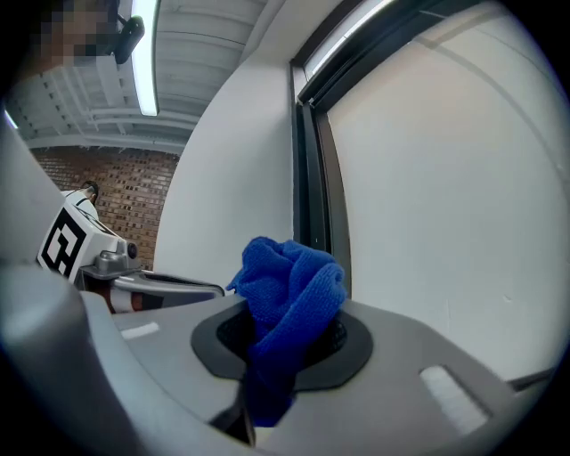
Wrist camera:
- Pixel x=214, y=257 and pixel x=288, y=139: distance? (in mm)
- 395 millimeters
- So is pixel x=207, y=153 further from the camera than 130 millimeters, would you say? (yes/no)
- yes
- what depth is pixel x=381, y=143 at
(in mm)
- 222 millimeters
